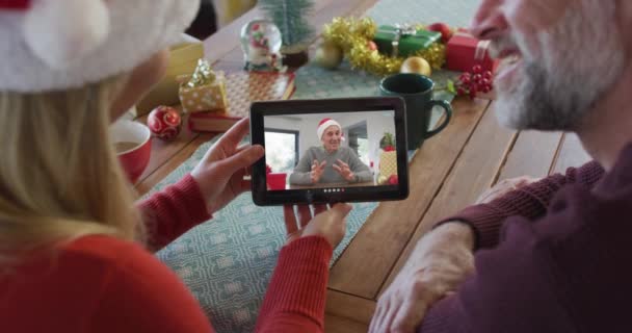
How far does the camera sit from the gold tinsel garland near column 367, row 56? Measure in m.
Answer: 1.841 metres.
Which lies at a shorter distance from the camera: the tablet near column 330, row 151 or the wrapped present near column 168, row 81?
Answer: The tablet.
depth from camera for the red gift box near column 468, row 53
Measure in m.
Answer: 1.840 metres.
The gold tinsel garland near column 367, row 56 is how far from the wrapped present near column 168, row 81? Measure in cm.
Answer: 40.2 centimetres.
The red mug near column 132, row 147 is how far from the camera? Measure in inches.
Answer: 61.5 inches.
